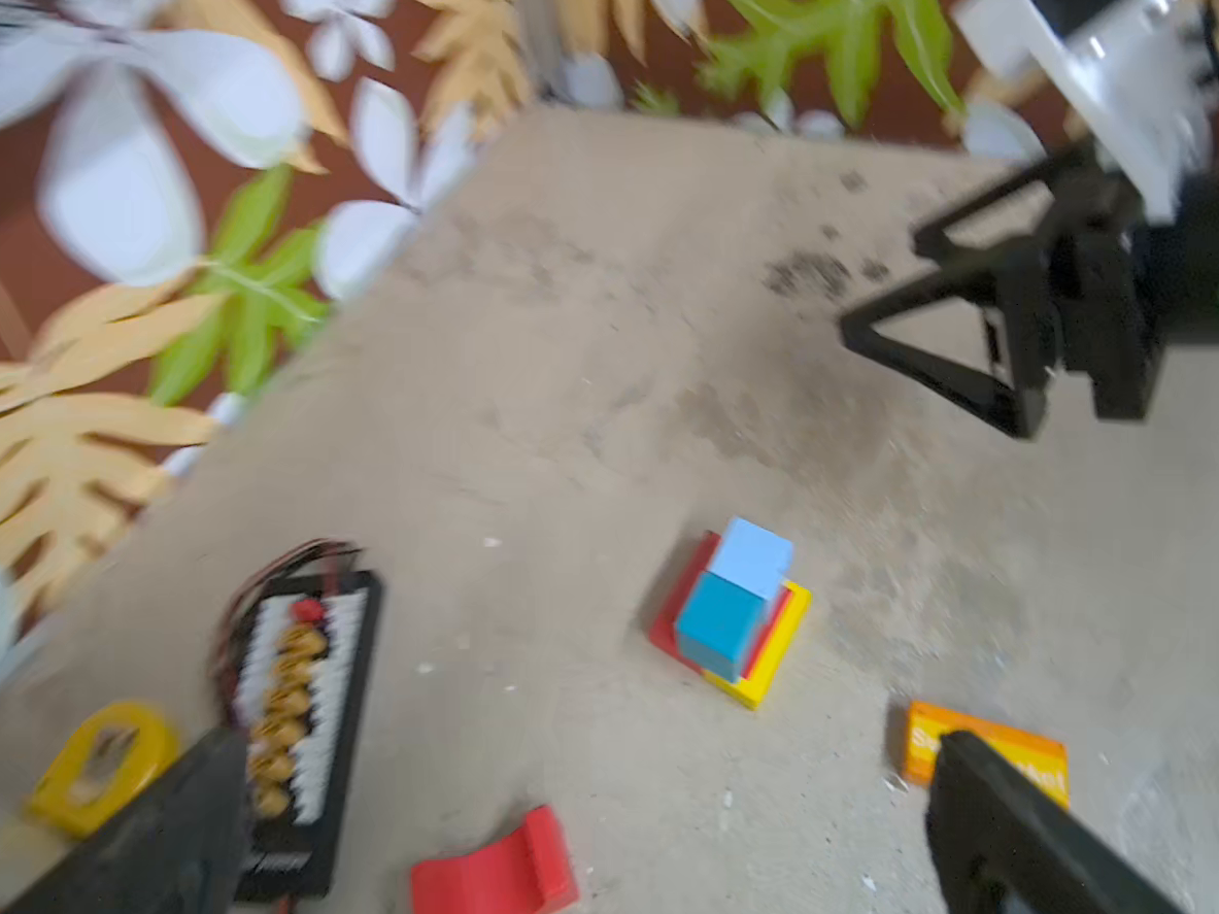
Prompt: The arm nudges the red block located at (x=485, y=893) directly toward the yellow block located at (x=753, y=687). In which image direction does the red block located at (x=485, y=893) move, right or left?
Response: right

Prompt: Suppose someone exchanges the positions of the red block located at (x=485, y=893) and the yellow block located at (x=753, y=687); where would the red block located at (x=485, y=893) sit relative to the yellow block located at (x=753, y=687) in the photo, left or right?
Response: right

Prompt: Taking image rows numbered from the top, is the row of the red block located at (x=485, y=893) minus the row of the light blue block located at (x=719, y=623) positive or negative?
Response: positive

